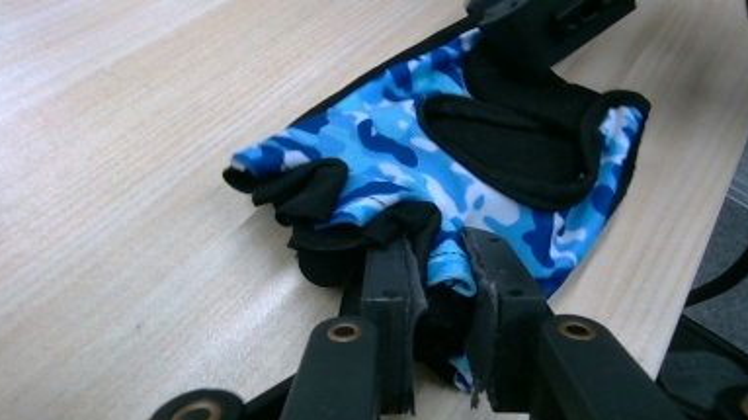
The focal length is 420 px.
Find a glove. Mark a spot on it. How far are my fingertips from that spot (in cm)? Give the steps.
Where the fingertips would meet: pixel (438, 258), depth ≈ 11.2 cm
Glove: pixel (459, 141), depth ≈ 10.1 cm
Ahead = object depth - fingertip depth = 10.1 - 11.2 = -1.1 cm
Right of the fingertips ≈ 0.4 cm
Down from the fingertips ≈ -2.9 cm
Total distance = √(ahead² + right² + down²) = √((-1.1)² + 0.4² + (-2.9)²) = 3.1 cm
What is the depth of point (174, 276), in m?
0.109
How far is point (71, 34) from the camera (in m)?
0.142
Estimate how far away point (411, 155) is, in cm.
9.5
